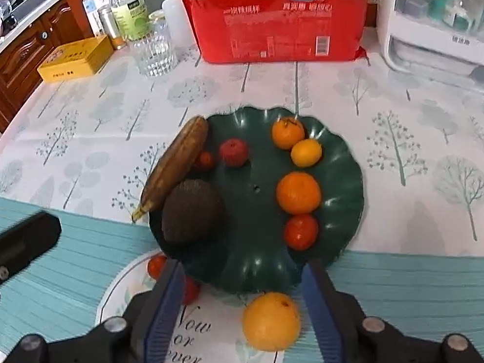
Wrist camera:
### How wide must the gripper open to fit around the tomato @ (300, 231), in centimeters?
Roughly 3.4 centimeters.

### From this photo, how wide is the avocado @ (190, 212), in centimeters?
About 6.1 centimeters across.

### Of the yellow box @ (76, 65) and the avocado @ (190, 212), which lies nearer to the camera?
The avocado, by the look of it.

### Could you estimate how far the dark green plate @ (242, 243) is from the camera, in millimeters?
Its depth is about 312 millimeters.

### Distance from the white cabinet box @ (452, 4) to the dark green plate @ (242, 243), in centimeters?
Best guess: 47.1 centimeters.

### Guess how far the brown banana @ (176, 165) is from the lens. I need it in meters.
Maybe 0.311 meters.

